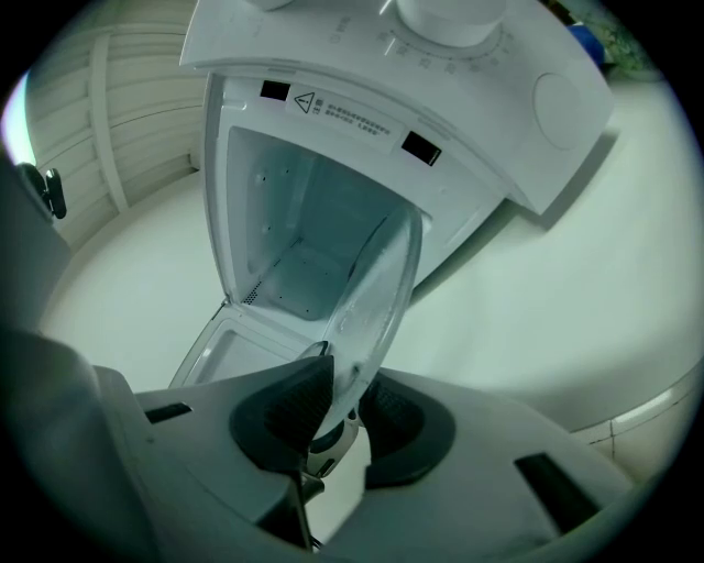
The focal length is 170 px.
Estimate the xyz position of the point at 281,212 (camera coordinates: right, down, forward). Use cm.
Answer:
(-14.3, -14.0, 32.2)

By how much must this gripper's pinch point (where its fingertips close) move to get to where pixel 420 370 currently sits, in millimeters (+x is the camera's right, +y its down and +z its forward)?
(65, 20, 13)

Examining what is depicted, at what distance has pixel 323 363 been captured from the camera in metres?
0.10

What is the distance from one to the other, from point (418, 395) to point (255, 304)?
318mm

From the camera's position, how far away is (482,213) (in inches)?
3.66

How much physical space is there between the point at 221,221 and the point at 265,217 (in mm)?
112

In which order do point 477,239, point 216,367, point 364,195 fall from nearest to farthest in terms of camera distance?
point 477,239 < point 216,367 < point 364,195

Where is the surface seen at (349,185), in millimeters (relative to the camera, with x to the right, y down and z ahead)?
(0, -203, 333)

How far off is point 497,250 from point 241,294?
36.1cm

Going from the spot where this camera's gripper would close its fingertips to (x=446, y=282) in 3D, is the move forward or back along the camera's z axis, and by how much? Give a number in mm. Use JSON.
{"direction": "forward", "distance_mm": 39}

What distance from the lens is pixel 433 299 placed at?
15.0 centimetres

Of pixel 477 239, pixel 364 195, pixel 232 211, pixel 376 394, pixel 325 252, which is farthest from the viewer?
pixel 325 252

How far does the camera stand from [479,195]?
3.36 inches

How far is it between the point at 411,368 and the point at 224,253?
0.26 m

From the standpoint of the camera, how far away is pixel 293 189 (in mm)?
319

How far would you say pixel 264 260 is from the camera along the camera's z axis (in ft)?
1.09

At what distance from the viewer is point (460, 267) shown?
135mm

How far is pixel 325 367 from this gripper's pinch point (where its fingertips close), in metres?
0.01

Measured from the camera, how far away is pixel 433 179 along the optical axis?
8.9 cm

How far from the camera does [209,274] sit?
0.71 m

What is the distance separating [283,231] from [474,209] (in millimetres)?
380

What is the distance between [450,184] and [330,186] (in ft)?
1.03

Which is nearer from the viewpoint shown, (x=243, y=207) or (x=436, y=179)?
(x=436, y=179)

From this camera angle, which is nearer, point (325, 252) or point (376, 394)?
point (376, 394)

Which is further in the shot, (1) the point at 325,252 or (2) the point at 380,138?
(1) the point at 325,252

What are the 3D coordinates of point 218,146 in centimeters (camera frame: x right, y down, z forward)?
(-11.5, -11.6, 10.0)

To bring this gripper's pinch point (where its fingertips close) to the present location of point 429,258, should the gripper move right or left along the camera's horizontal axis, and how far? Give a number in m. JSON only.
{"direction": "right", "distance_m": 0.074}
